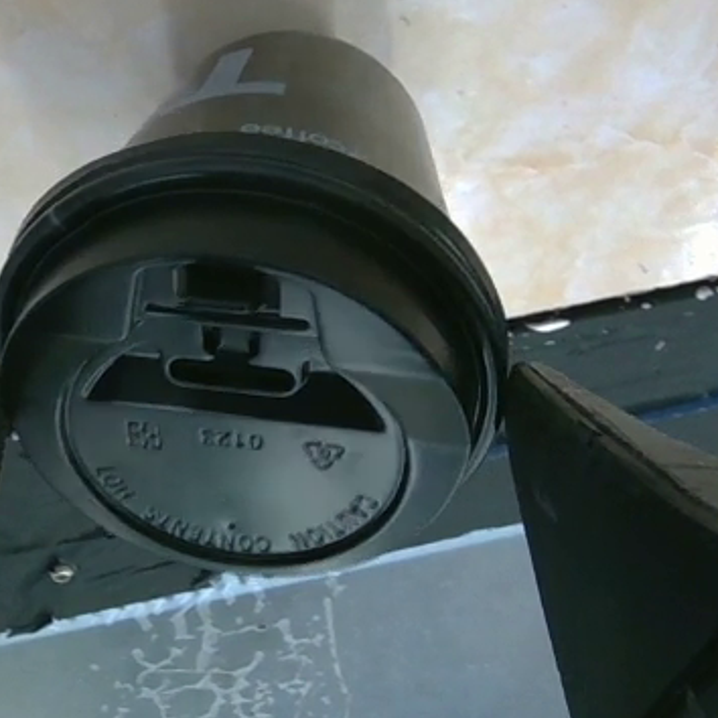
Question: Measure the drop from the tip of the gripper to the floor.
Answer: Approx. 105 mm

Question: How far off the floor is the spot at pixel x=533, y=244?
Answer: Approx. 0 mm

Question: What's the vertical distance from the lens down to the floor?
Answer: Approx. 208 mm

